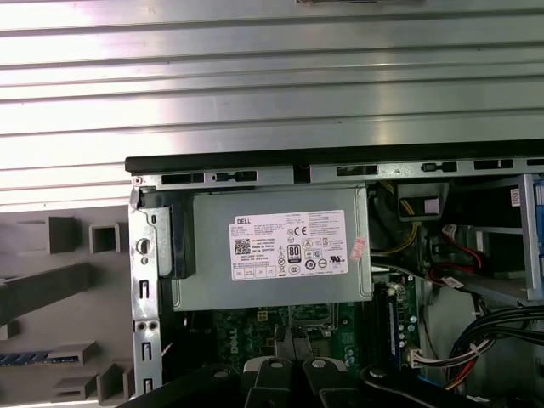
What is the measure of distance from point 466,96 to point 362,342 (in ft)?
1.015

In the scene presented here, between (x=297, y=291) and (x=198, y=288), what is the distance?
0.066 meters

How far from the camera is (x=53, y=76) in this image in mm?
384

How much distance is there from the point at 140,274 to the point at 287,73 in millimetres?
287

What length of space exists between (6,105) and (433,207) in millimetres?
459

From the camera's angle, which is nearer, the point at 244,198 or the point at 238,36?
the point at 244,198

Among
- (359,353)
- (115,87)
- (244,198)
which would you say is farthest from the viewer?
(115,87)

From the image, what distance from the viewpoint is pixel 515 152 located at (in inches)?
8.60

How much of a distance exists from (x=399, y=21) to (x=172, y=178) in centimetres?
34.7

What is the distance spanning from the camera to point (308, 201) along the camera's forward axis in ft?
0.737

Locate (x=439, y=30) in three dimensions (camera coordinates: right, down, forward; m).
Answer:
(0.199, -0.212, 0.396)

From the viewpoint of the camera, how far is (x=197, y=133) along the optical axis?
1.265 ft

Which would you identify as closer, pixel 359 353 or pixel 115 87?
pixel 359 353

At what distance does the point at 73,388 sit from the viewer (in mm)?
343

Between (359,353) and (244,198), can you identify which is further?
(359,353)

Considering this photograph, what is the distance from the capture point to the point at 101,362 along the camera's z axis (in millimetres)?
366

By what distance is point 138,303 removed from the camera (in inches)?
8.16

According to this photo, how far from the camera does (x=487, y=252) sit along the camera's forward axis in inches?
13.88

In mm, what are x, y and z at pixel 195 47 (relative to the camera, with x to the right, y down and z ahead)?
(-90, -188, 389)

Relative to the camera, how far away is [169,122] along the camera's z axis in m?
0.385

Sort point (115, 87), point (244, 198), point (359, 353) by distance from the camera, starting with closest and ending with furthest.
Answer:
point (244, 198), point (359, 353), point (115, 87)

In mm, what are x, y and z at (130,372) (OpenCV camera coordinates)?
(-146, 169, 342)

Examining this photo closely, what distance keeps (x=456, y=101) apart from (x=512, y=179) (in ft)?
0.632
